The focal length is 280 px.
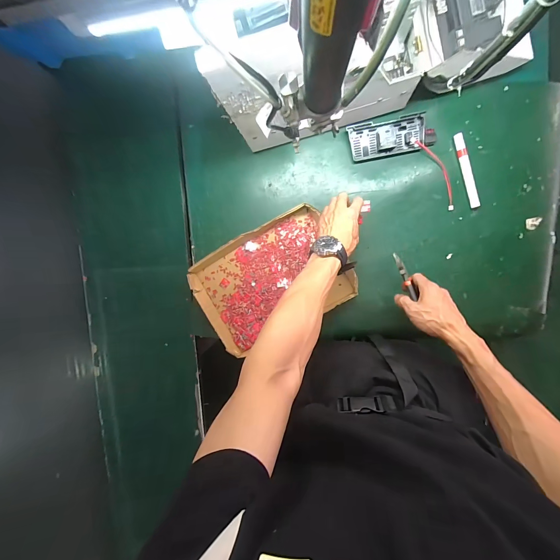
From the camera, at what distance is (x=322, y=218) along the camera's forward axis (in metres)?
0.565

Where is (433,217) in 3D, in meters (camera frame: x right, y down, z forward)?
(0.322, -0.131, 0.594)

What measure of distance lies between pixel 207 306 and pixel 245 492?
1.531ft

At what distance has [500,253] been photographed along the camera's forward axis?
578 mm

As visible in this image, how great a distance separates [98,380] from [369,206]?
0.805 m

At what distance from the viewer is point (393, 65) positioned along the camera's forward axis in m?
0.502

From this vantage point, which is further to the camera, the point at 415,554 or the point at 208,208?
the point at 208,208

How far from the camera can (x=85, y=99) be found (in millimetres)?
749

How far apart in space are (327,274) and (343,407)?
19.7 centimetres

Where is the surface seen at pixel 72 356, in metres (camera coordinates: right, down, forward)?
(-0.557, 0.206, 0.760)

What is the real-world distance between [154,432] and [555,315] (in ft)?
5.649

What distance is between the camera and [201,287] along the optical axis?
2.172ft

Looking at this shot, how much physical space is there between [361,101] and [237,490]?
621 millimetres

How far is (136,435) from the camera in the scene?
75.1cm

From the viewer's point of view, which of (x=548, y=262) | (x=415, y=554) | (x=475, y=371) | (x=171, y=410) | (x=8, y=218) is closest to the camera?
(x=415, y=554)

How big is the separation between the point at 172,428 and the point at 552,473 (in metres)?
0.751

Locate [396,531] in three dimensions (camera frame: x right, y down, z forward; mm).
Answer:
(76, 164, 185)

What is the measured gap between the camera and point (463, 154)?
1.843 ft

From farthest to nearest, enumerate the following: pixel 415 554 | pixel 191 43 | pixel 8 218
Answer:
1. pixel 8 218
2. pixel 191 43
3. pixel 415 554

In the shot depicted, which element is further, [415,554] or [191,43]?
[191,43]

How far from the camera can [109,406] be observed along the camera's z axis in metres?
0.757

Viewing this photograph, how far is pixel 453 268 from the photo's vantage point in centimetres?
59.7

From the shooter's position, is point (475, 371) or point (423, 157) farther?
point (423, 157)
